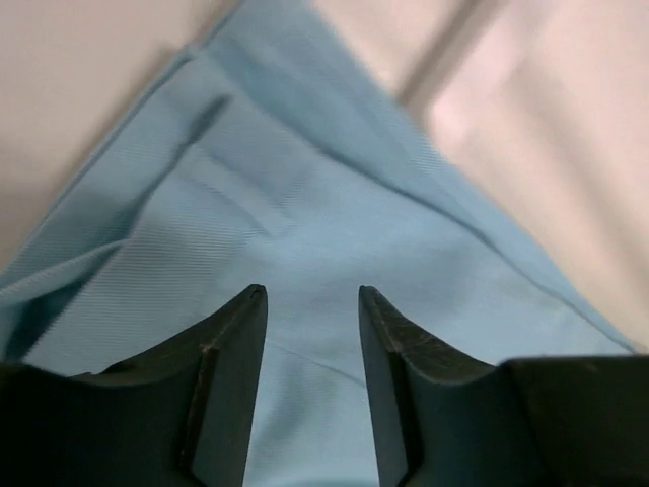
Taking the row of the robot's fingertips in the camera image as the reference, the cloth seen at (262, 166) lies above it.
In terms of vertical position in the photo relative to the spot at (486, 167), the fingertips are further down.
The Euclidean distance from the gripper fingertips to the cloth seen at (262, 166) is 6 centimeters.
